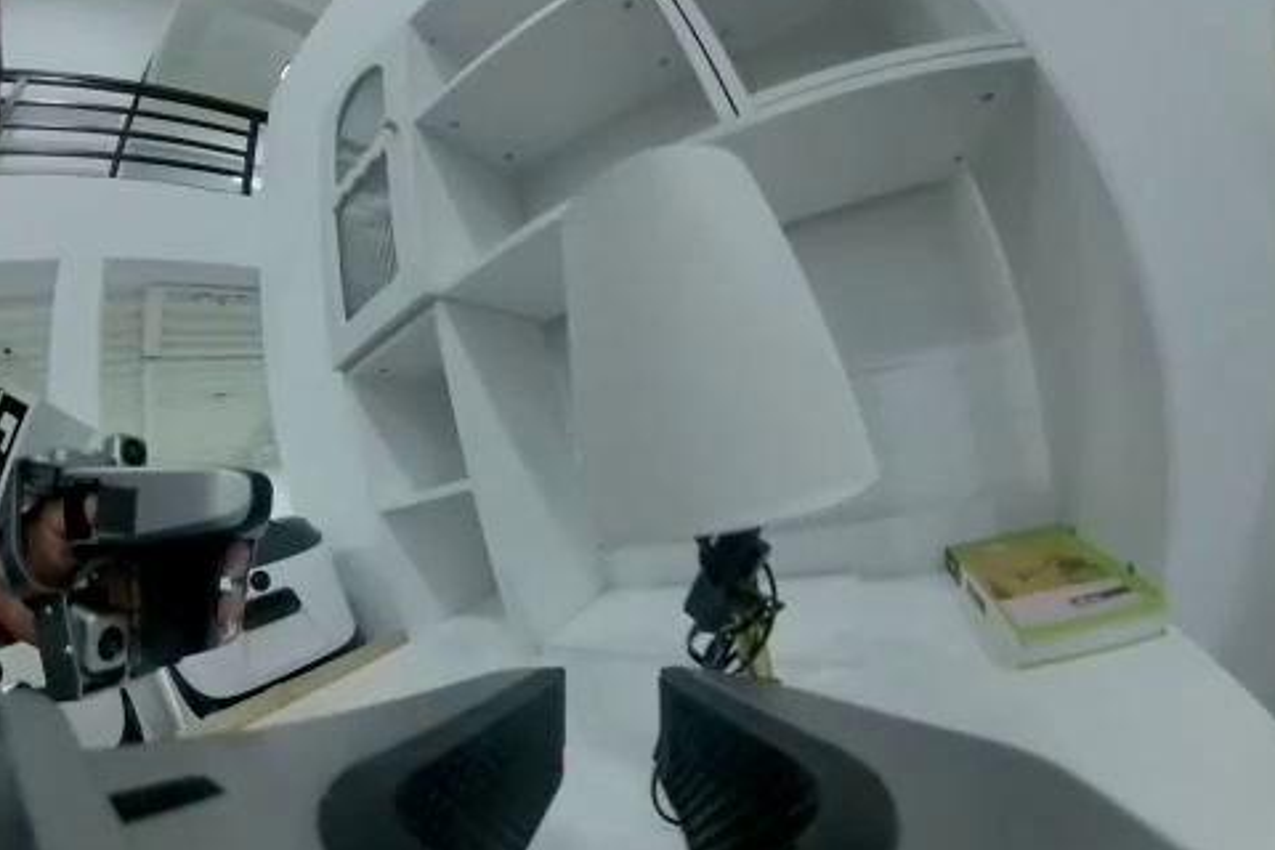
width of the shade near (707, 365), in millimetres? 113
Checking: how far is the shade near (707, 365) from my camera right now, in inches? 5.7
